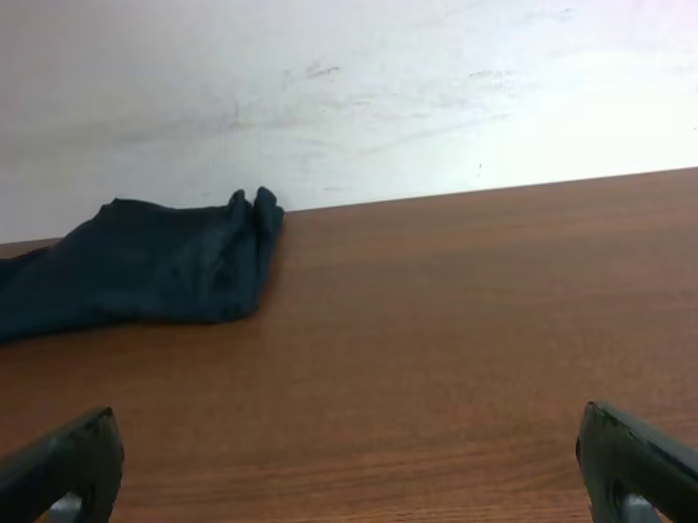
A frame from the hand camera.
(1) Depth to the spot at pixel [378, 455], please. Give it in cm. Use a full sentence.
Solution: The spot at pixel [378, 455] sits 29.6 centimetres from the camera.
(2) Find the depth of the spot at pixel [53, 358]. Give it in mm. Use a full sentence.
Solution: The distance from the camera to the spot at pixel [53, 358] is 436 millimetres.
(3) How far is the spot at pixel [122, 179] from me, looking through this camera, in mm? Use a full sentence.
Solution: The spot at pixel [122, 179] is at a depth of 640 millimetres.
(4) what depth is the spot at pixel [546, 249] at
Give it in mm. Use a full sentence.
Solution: The distance between the lens and the spot at pixel [546, 249] is 482 millimetres.
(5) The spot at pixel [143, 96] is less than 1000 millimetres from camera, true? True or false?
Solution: true
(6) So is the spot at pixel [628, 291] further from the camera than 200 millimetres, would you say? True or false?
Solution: true
